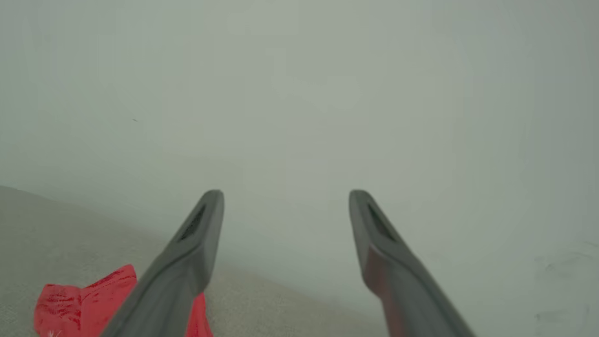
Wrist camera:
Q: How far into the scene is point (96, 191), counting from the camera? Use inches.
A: approx. 29.2 inches
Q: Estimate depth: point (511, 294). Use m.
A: approx. 0.541 metres
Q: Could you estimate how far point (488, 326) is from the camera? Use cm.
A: approx. 56.1 centimetres
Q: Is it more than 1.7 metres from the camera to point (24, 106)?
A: nope
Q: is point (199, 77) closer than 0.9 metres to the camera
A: yep
